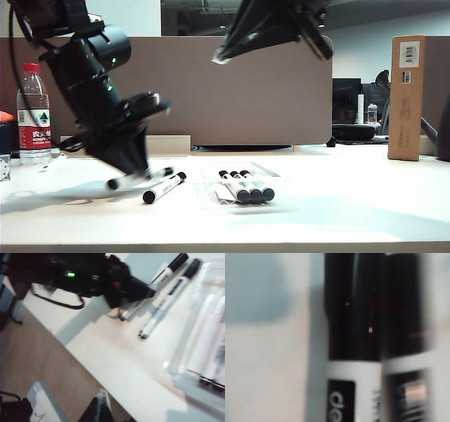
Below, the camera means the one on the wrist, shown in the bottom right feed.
the point at [369, 293] vs the point at [306, 394] closest:
the point at [369, 293]
true distance the point at [246, 334] to the marker at [351, 406]:
4.2 cm
proximity winner the point at [421, 291] vs the marker at [351, 406]:
the marker at [351, 406]
distance camera to the point at [420, 309]:
11.3 cm
depth to the point at [246, 334]:
11.4 cm
depth to the point at [345, 408]:
9.0 cm
distance from camera to the point at [347, 254]:
9.5 cm
